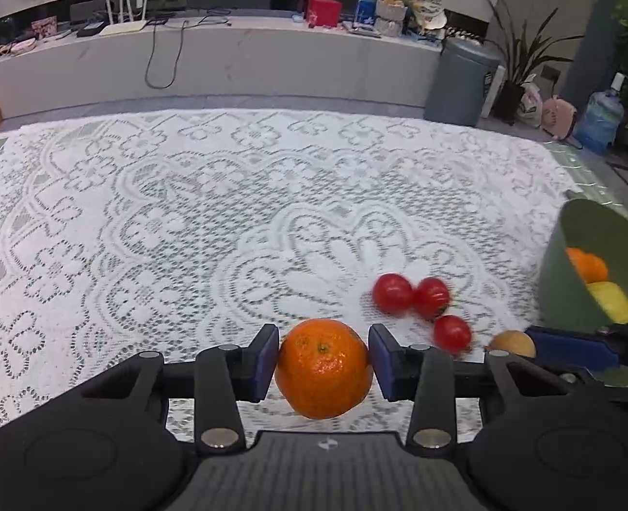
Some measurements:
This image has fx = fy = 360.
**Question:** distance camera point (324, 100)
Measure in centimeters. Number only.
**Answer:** 148.6

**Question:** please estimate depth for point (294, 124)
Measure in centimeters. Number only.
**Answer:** 45.5

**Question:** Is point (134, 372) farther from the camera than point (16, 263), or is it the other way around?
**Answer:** point (16, 263)

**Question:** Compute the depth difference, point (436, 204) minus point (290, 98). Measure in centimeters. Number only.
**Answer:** -107.5

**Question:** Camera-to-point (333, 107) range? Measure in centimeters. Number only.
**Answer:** 145.6

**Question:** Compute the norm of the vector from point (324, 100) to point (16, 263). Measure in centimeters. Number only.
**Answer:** 145.2

